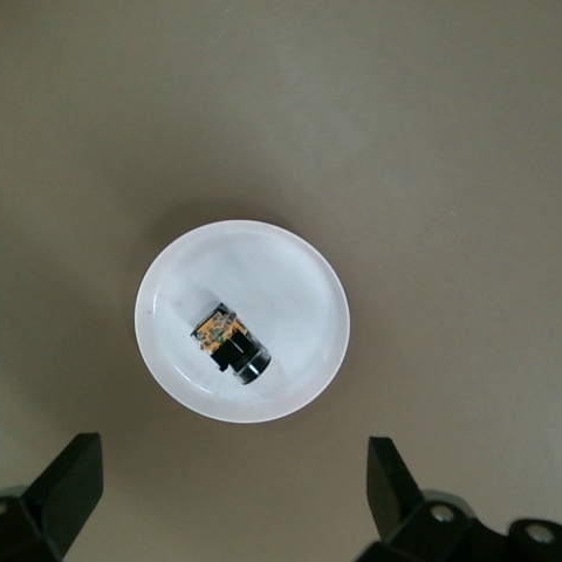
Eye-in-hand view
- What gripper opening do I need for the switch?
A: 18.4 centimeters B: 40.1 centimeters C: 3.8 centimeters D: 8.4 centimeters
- C
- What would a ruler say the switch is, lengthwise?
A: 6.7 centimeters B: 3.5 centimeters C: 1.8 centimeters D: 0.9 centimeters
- A
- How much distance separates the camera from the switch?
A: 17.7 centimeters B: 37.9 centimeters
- B
